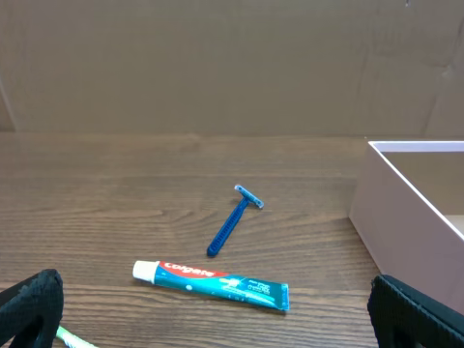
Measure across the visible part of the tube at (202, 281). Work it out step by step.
Physical size ≈ 14.3 cm
Edge pixels: (134, 269), (288, 297)
Apparent size = √((288 − 134)² + (297 − 269)²) = 157 px
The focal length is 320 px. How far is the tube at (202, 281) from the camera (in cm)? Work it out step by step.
Distance = focal length × physical size ÷ apparent size = 320 × 14.3 ÷ 157 = 29.1 cm
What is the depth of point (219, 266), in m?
0.32
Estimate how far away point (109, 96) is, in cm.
58.4
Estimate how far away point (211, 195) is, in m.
0.43
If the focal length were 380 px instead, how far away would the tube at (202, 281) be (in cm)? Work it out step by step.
Distance = focal length × physical size ÷ apparent size = 380 × 14.3 ÷ 157 = 34.6 cm
